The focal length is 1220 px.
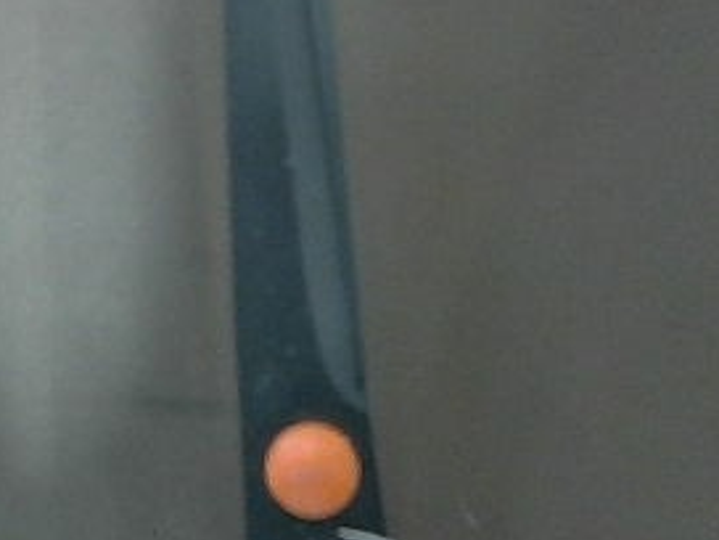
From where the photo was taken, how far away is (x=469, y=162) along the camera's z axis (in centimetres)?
14.9

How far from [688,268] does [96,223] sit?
71 mm

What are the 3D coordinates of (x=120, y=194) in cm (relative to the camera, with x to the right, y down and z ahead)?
(-2.9, -0.9, 14.5)

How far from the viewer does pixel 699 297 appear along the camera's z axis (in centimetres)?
15.4

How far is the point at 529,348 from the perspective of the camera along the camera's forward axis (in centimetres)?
15.3

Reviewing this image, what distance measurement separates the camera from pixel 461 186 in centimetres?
14.9

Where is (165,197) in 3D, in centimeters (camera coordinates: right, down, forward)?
(-2.3, -0.9, 14.6)

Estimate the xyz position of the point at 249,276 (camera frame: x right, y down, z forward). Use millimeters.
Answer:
(-13, 1, 140)

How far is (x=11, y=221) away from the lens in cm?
14.5

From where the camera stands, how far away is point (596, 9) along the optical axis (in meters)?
0.15

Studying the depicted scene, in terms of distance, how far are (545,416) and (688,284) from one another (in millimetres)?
23

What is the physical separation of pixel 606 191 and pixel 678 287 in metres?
0.01

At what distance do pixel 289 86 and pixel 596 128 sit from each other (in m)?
0.04

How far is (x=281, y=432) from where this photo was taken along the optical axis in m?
0.14

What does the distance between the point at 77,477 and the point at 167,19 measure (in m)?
0.06

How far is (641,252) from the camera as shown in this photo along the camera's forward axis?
0.15 m

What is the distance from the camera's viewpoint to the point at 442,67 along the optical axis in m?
0.15

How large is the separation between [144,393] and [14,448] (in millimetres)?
18
